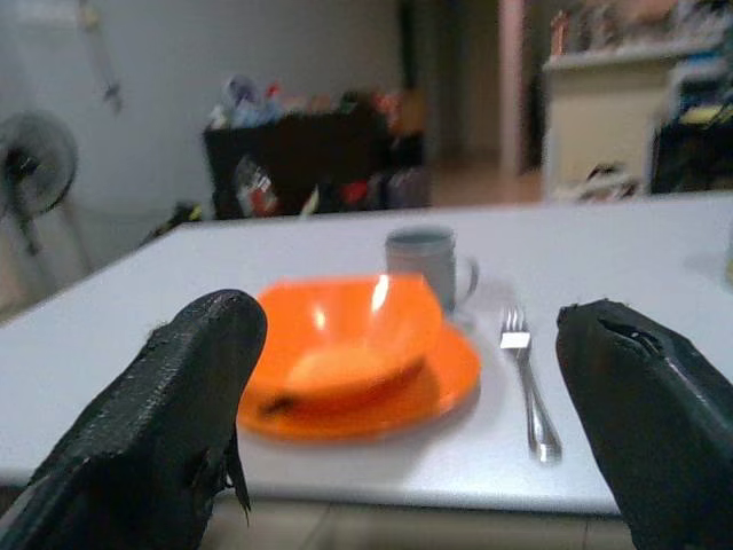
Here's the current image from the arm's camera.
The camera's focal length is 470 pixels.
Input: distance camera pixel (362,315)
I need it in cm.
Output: Estimated at 46 cm.
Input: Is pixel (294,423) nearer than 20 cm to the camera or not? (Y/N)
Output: N
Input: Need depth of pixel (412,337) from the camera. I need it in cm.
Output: Around 41 cm.
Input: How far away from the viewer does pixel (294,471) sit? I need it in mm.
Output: Maybe 329 mm.
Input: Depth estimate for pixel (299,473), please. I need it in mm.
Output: Roughly 327 mm.
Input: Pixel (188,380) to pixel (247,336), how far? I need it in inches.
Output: About 1 in.
